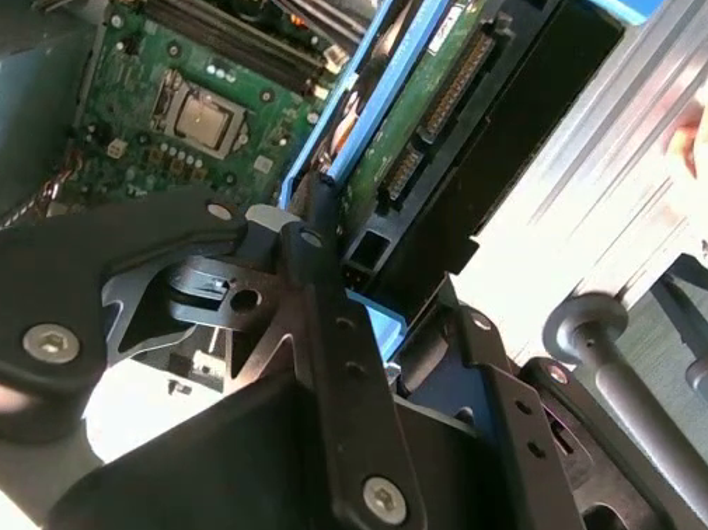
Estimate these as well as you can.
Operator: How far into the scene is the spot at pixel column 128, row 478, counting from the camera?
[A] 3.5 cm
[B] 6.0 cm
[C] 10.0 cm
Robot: [B] 6.0 cm
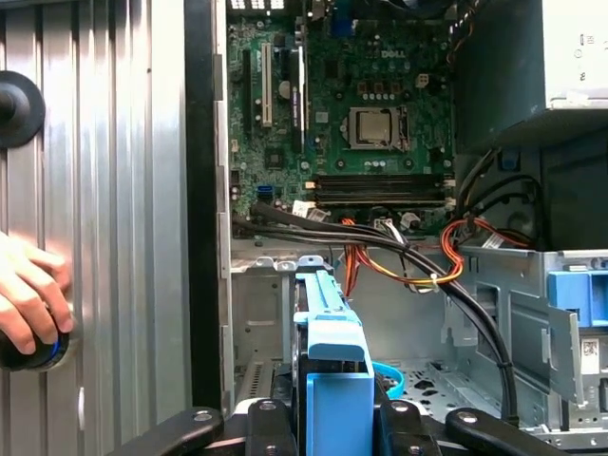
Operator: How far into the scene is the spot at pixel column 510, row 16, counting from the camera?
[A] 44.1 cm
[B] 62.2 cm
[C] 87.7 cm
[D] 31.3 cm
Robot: [D] 31.3 cm
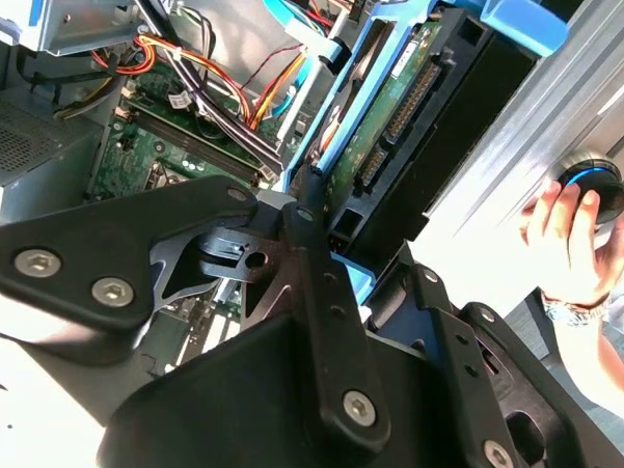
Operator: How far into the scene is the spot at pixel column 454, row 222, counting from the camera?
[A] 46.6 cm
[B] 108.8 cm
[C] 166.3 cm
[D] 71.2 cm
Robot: [A] 46.6 cm
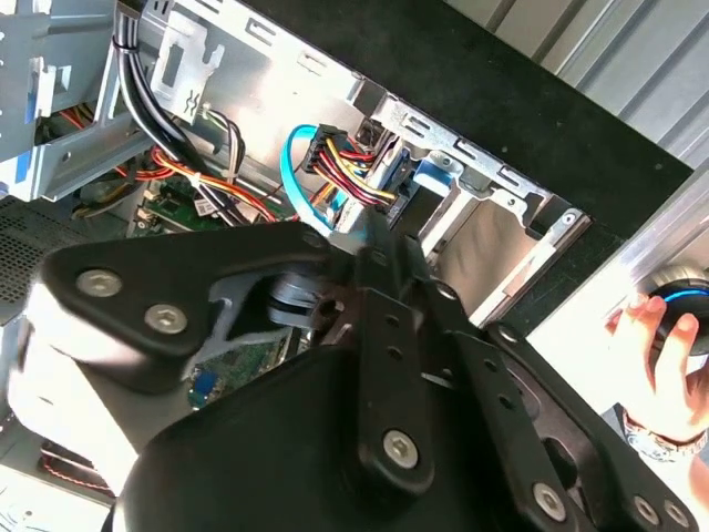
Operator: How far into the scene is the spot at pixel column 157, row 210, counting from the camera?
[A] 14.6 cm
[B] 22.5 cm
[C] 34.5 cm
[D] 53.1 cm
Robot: [C] 34.5 cm
